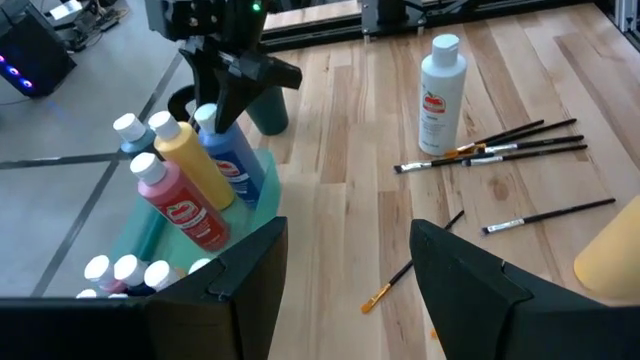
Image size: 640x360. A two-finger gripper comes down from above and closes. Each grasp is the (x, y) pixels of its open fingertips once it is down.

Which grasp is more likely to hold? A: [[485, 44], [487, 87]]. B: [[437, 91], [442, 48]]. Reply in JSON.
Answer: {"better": "B", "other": "misses"}

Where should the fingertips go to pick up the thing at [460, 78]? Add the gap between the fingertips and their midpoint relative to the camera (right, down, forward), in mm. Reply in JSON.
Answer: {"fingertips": [[411, 73], [460, 53]], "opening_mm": 64, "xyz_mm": [131, -138, 372]}

